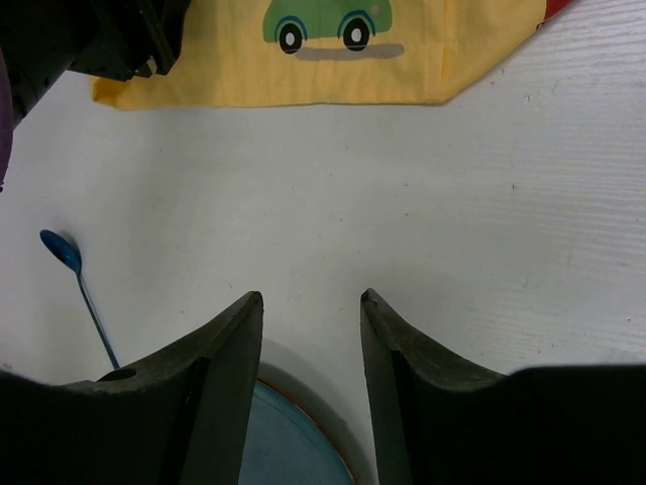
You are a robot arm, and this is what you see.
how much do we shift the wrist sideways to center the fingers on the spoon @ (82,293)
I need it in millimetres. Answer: Best guess: 267 millimetres to the left.
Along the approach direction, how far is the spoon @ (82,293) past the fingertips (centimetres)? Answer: Roughly 16.5 centimetres ahead of the tips.
